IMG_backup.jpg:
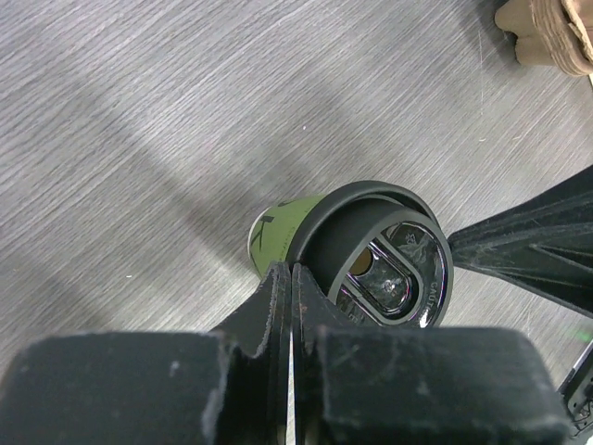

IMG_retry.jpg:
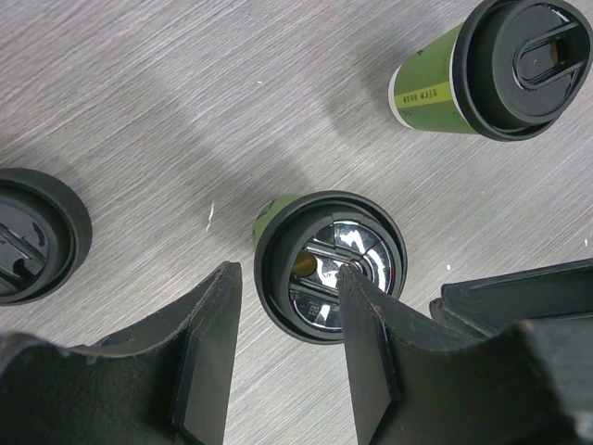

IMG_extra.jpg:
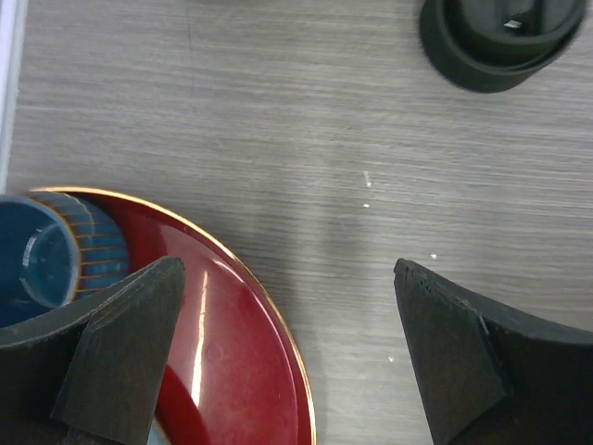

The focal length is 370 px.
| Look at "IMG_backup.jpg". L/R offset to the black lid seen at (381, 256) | Right 1.5 inches. |
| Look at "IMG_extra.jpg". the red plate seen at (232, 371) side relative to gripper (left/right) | Left. |
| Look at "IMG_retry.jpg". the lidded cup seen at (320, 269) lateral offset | Right 0.6 inches. |
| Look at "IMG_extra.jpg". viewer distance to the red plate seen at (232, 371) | 9.0 inches. |
